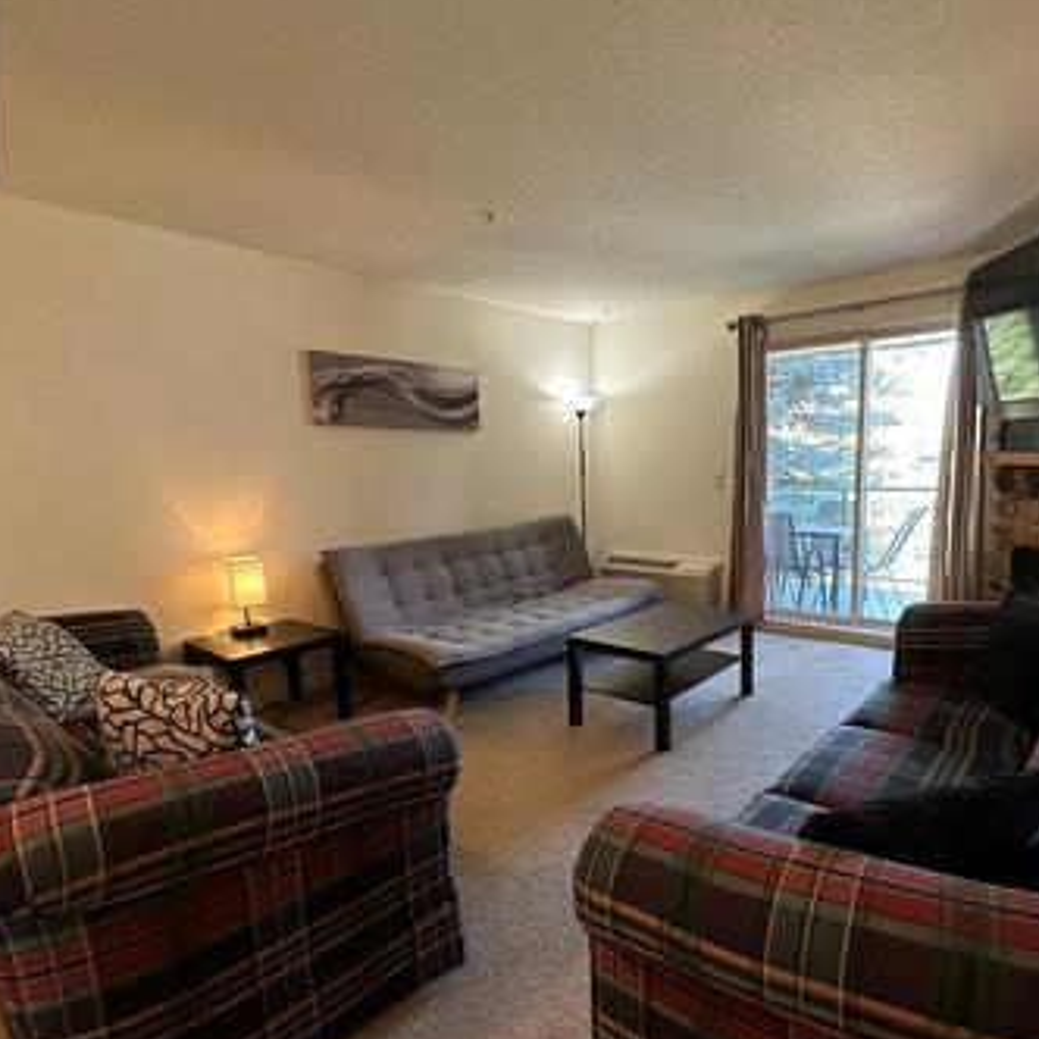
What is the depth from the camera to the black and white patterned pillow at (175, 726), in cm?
151.7
